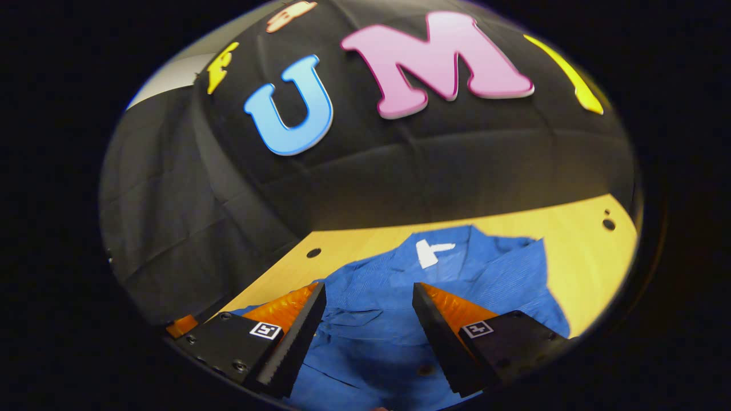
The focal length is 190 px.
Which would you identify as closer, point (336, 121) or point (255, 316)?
point (255, 316)

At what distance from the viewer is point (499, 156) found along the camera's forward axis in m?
0.306

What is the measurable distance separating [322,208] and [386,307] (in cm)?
44.2

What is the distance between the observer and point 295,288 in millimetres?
386

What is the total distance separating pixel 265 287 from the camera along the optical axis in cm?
42.0

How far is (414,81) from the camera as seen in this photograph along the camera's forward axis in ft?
0.909

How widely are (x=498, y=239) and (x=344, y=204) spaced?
0.437 m

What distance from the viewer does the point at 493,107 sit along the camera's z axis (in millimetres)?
246

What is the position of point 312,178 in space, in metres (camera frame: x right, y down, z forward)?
(-0.170, -0.110, 0.543)

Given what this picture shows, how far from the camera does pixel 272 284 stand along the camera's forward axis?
42.7 centimetres

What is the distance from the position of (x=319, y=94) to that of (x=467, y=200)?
18.76 inches

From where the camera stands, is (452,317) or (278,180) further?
(278,180)

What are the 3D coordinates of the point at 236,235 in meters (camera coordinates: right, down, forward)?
(-0.629, 0.137, 0.707)

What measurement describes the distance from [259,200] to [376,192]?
1.787ft

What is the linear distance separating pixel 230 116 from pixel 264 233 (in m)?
0.615

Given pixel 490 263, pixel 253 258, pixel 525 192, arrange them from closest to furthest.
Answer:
pixel 490 263, pixel 525 192, pixel 253 258

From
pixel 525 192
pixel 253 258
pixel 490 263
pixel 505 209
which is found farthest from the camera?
pixel 253 258

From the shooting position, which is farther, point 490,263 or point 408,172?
point 408,172

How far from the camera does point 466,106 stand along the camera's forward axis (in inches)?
10.74

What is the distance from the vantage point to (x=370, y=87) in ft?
1.048

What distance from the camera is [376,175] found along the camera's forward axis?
0.459 metres

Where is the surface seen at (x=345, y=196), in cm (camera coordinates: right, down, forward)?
(-6.7, -4.6, 54.3)

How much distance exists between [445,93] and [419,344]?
0.474m
